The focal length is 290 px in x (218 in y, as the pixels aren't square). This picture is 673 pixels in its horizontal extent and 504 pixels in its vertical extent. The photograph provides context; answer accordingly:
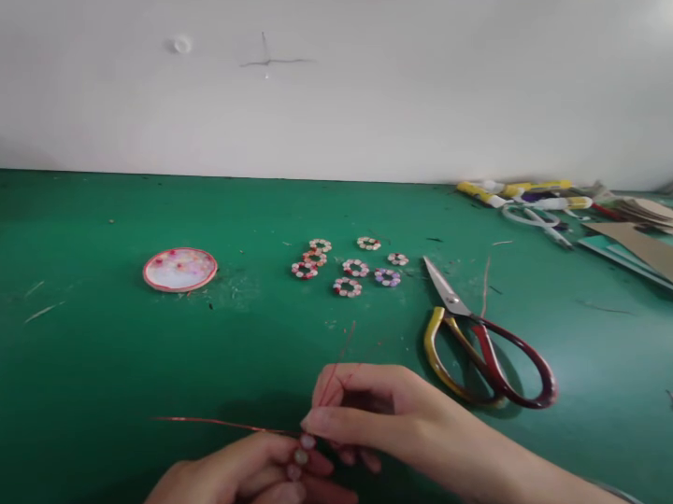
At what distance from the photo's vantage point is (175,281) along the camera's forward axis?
0.913 ft

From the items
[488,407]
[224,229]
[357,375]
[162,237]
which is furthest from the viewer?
[224,229]

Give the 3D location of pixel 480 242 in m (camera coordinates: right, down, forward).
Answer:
(0.207, -0.025, 0.493)

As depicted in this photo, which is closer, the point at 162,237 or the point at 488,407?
the point at 488,407

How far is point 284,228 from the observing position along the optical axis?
404 millimetres

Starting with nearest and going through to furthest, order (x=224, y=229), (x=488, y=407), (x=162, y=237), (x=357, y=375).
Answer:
(x=357, y=375), (x=488, y=407), (x=162, y=237), (x=224, y=229)

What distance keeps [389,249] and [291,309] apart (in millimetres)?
185

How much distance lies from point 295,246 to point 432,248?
199mm

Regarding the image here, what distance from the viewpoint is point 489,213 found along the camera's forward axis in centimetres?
59.5

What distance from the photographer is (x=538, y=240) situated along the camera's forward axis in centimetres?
53.9

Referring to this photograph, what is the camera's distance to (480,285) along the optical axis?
1.341 ft

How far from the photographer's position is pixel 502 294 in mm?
414

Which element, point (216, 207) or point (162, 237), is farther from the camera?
point (216, 207)

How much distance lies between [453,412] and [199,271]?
9.73 inches

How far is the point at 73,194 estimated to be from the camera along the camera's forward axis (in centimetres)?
35.1

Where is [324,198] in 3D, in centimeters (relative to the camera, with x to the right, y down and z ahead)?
(-2.3, -12.3, 49.9)

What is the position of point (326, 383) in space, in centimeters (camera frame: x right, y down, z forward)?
(-1.0, 10.5, 19.6)

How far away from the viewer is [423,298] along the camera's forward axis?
14.17 inches

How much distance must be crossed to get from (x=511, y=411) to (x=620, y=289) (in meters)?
0.319

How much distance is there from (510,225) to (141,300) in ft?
1.900

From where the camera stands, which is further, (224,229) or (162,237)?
(224,229)

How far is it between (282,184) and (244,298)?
31.4 centimetres

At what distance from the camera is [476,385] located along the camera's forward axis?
0.947ft
